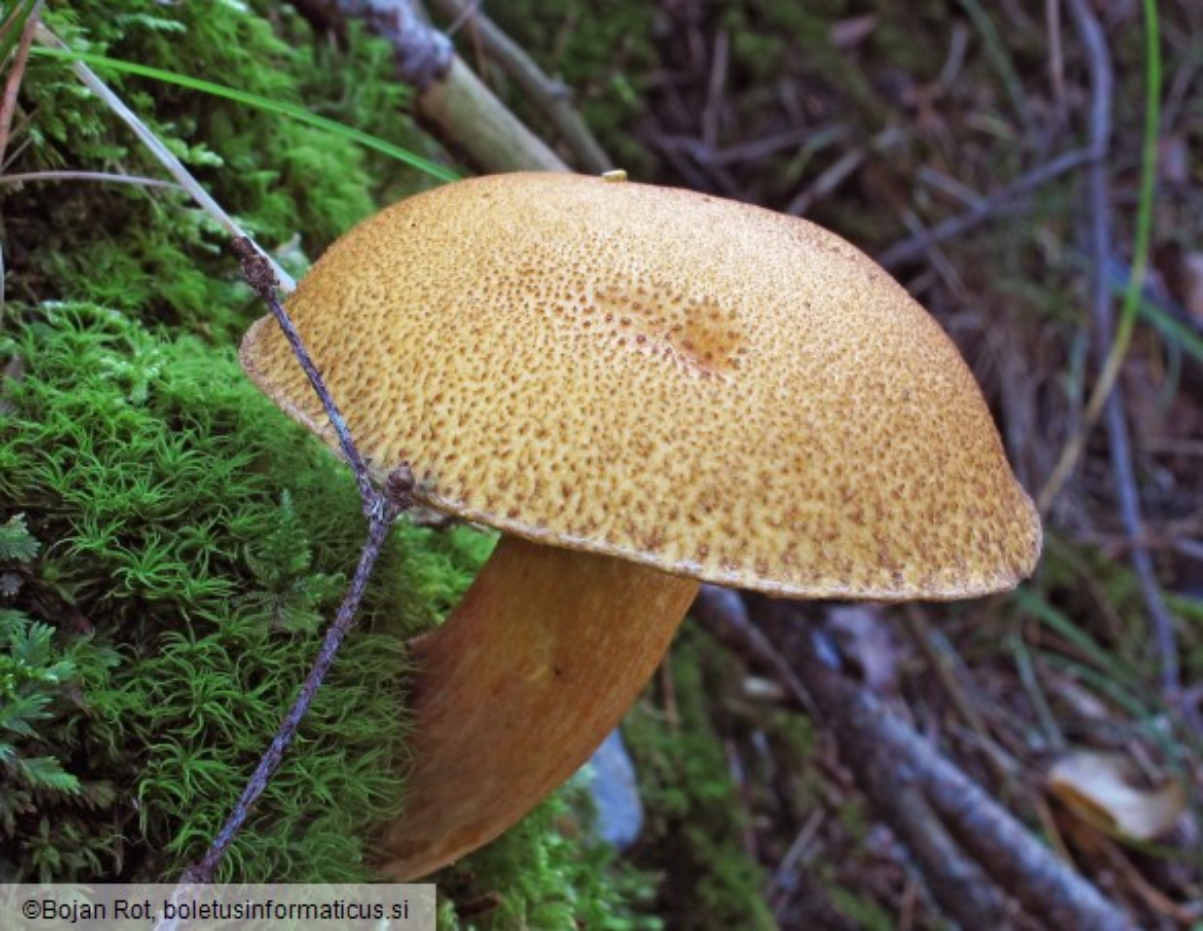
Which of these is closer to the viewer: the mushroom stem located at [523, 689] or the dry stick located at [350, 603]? the dry stick
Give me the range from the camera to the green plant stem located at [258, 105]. 7.9 inches
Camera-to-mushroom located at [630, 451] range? 6.1 inches
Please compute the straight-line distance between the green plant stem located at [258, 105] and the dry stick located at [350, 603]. 2.9 inches
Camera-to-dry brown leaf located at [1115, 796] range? 12.9 inches
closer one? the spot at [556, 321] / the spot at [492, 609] the spot at [556, 321]
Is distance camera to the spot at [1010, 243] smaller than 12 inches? nope
